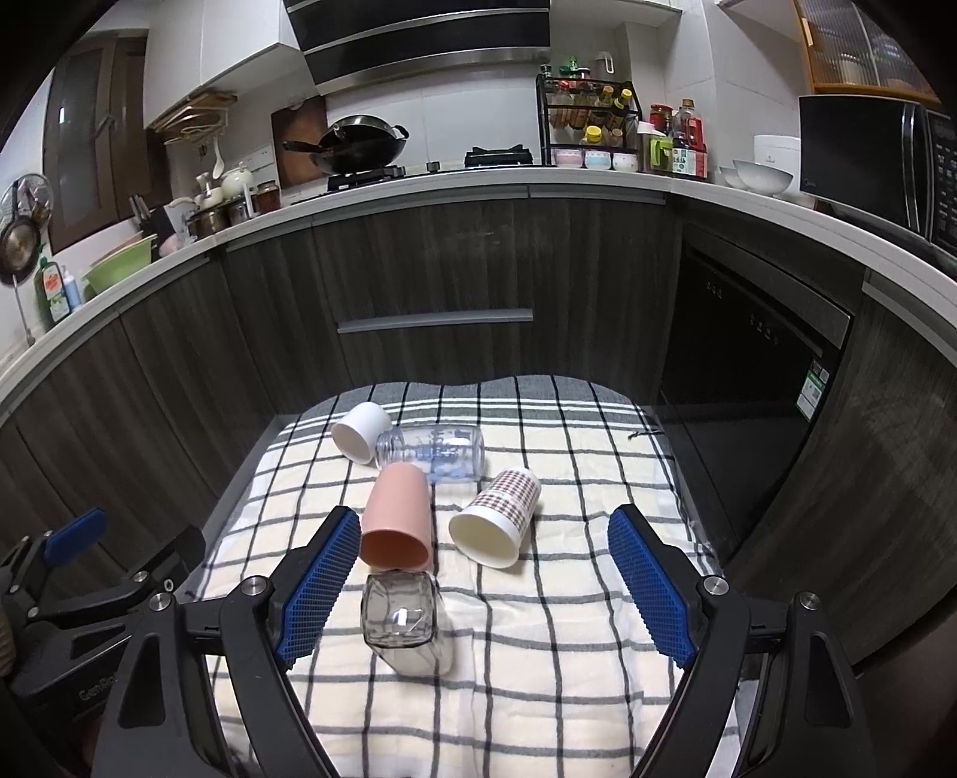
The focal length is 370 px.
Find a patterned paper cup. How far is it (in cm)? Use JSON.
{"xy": [490, 528], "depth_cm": 32.2}
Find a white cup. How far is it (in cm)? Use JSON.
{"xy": [360, 428], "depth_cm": 45.3}
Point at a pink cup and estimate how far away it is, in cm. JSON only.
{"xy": [396, 517], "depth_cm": 32.8}
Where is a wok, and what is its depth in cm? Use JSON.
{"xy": [357, 144], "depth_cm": 86.8}
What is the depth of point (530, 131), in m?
1.12
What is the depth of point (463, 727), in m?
0.22
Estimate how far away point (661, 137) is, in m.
0.78
